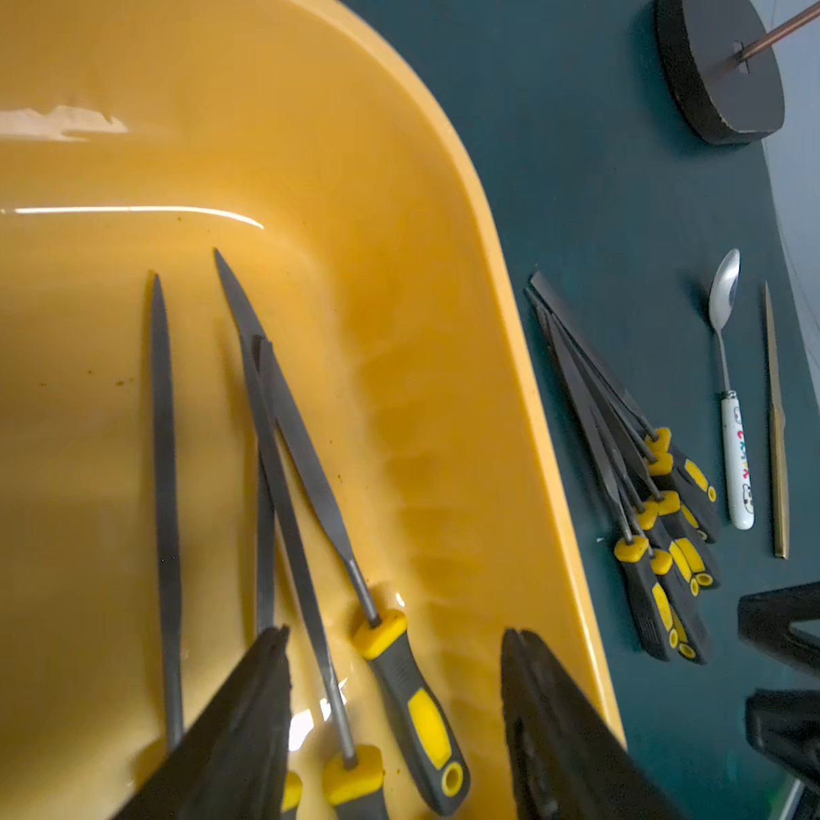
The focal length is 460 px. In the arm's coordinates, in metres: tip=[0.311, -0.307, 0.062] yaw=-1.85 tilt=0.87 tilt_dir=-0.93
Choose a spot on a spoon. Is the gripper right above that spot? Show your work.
Spoon: at (725, 292)
Spot straight below the gripper: (311, 611)
Gap right in the picture ≈ 0.298 m
Gap up in the picture ≈ 0.158 m
Picture right, in the arm's axes = (cos(yaw), sin(yaw)) = (cos(-1.85), sin(-1.85)) = (-0.276, -0.961)
Picture up, in the arm's axes = (-sin(yaw), cos(yaw)) = (0.961, -0.276)
Move = gap right × picture right + gap up × picture up = 0.298 × (-0.276, -0.961) + 0.158 × (0.961, -0.276) = (0.070, -0.330) m
Target = tip + move = (0.311, -0.307) + (0.070, -0.330) = (0.381, -0.637) m
Length of the move = √(0.070² + (-0.330)²) = 0.337 m
Lined up (within 0.02 m)? 0.337 ≥ 0.02, so no
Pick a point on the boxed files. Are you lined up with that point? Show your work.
Boxed files: at (313, 489)
Spot straight below the gripper: (311, 611)
Gap right in the picture ≈ 0.000 m
Gap up in the picture ≈ 0.032 m
Picture right, in the arm's axes = (cos(yaw), sin(yaw)) = (cos(-1.85), sin(-1.85)) = (-0.276, -0.961)
Picture up, in the arm's axes = (-sin(yaw), cos(yaw)) = (0.961, -0.276)
Move = gap right × picture right + gap up × picture up = 0.000 × (-0.276, -0.961) + 0.032 × (0.961, -0.276) = (0.031, -0.009) m
Target = tip + move = (0.311, -0.307) + (0.031, -0.009) = (0.342, -0.316) m
Length of the move = √(0.031² + (-0.009)²) = 0.032 m
Lined up (within 0.02 m)? 0.032 ≥ 0.02, so no
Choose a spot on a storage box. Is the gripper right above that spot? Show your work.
Storage box: at (498, 298)
Spot straight below the gripper: (311, 611)
Gap right in the picture ≈ 0.014 m
Gap up in the picture ≈ 0.072 m
Picture right, in the arm's axes = (cos(yaw), sin(yaw)) = (cos(-1.85), sin(-1.85)) = (-0.276, -0.961)
Picture up, in the arm's axes = (-sin(yaw), cos(yaw)) = (0.961, -0.276)
Move = gap right × picture right + gap up × picture up = 0.014 × (-0.276, -0.961) + 0.072 × (0.961, -0.276) = (0.065, -0.033) m
Target = tip + move = (0.311, -0.307) + (0.065, -0.033) = (0.376, -0.340) m
Length of the move = √(0.065² + (-0.033)²) = 0.073 m
Lined up (within 0.02 m)? 0.073 ≥ 0.02, so no
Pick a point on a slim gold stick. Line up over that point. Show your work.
Slim gold stick: at (775, 439)
Spot straight below the gripper: (311, 611)
Gap right in the picture ≈ 0.388 m
Gap up in the picture ≈ 0.068 m
Picture right, in the arm's axes = (cos(yaw), sin(yaw)) = (cos(-1.85), sin(-1.85)) = (-0.276, -0.961)
Picture up, in the arm's axes = (-sin(yaw), cos(yaw)) = (0.961, -0.276)
Move = gap right × picture right + gap up × picture up = 0.388 × (-0.276, -0.961) + 0.068 × (0.961, -0.276) = (-0.042, -0.392) m
Target = tip + move = (0.311, -0.307) + (-0.042, -0.392) = (0.269, -0.699) m
Length of the move = √((-0.042)² + (-0.392)²) = 0.394 m
Already lined up (within 0.02 m)? 0.394 ≥ 0.02, so no
